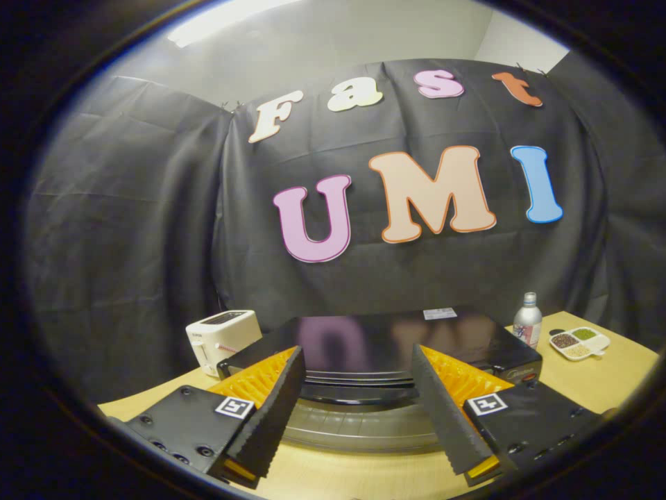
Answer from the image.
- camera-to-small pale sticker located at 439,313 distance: 32 centimetres
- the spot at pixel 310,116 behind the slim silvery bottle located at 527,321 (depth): 53 centimetres
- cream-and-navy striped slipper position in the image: not in frame
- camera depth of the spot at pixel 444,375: 9 centimetres
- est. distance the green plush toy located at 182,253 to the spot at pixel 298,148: not in view
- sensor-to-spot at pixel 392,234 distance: 67 centimetres
